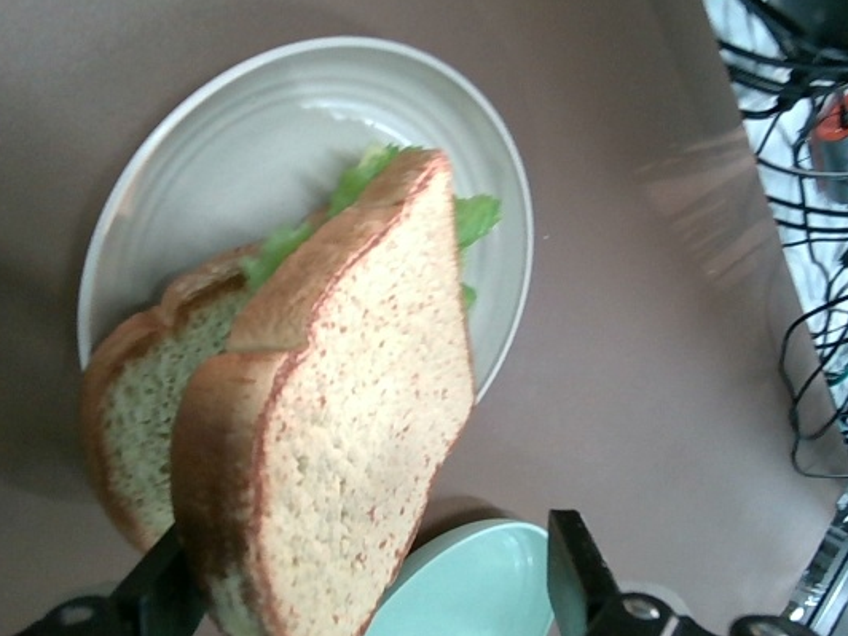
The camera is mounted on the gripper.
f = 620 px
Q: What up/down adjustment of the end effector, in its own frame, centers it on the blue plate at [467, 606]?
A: 17.1 cm down
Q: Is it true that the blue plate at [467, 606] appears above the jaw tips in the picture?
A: no
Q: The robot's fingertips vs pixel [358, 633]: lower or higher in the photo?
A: higher
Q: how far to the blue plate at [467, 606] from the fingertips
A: 29.5 cm
